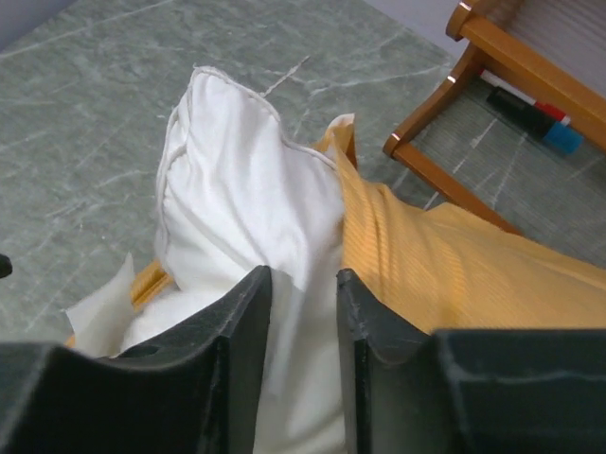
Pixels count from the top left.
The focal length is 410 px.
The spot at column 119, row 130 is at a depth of 45.8 centimeters.
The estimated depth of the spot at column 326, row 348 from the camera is 16.2 centimeters.
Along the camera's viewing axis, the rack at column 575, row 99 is 28.2 centimeters out.
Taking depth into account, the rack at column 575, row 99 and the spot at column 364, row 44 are 28.5 centimeters apart.
